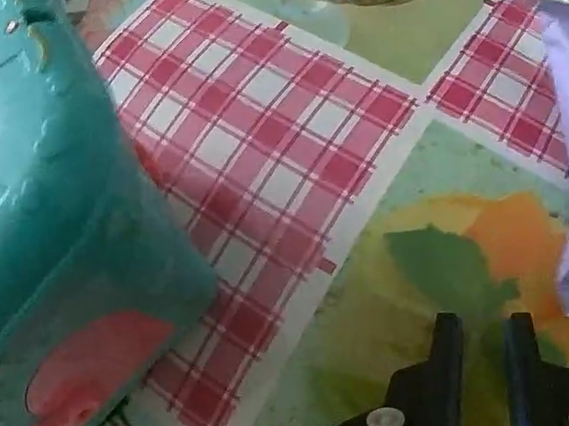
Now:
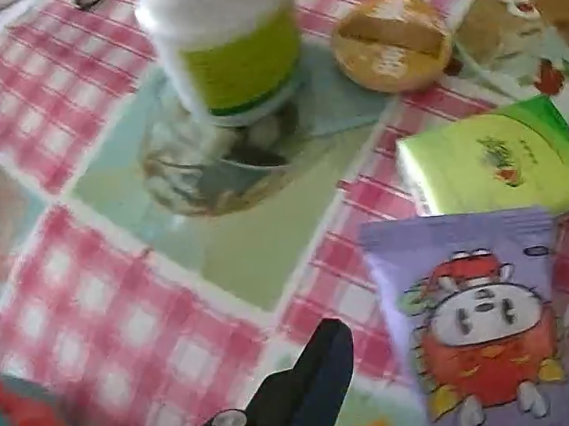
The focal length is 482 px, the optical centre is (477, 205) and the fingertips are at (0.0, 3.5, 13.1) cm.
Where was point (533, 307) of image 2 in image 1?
out of view
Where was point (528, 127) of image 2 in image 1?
out of view
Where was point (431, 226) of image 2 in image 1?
out of view
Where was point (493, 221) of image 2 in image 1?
out of view
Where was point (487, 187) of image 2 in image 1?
out of view
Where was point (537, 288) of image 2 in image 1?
out of view
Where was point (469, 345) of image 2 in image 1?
out of view
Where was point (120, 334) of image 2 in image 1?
[240, 91]
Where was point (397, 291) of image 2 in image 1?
out of view
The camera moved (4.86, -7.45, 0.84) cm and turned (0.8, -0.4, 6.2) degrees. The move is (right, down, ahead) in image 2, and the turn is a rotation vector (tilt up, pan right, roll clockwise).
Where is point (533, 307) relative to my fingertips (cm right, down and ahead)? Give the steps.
In image 1: out of view, so can't triangulate
Depth ≈ 14.2 cm
Right of the camera = (x − centre x) × depth ÷ focal length = (533 − 477) × 14.2 ÷ 482 = 1.6 cm
Down from the camera = (y − centre y) × depth ÷ focal length = (307 − 205) × 14.2 ÷ 482 = 3.0 cm
Offset = (right, down, depth) − fingertips = (1.6, 3.0, 14.2) − (0.0, 3.5, 13.1) = (1.6, -0.5, 1.1) cm
Between the fingers? maybe
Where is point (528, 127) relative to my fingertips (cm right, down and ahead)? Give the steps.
In image 1: out of view, so can't triangulate
Depth ≈ 17.7 cm
Right of the camera = (x − centre x) × depth ÷ focal length = (528 − 477) × 17.7 ÷ 482 = 1.9 cm
Down from the camera = (y − centre y) × depth ÷ focal length = (127 − 205) × 17.7 ÷ 482 = -2.9 cm
Offset = (right, down, depth) − fingertips = (1.9, -2.9, 17.7) − (0.0, 3.5, 13.1) = (1.9, -6.4, 4.6) cm
Between the fingers? no
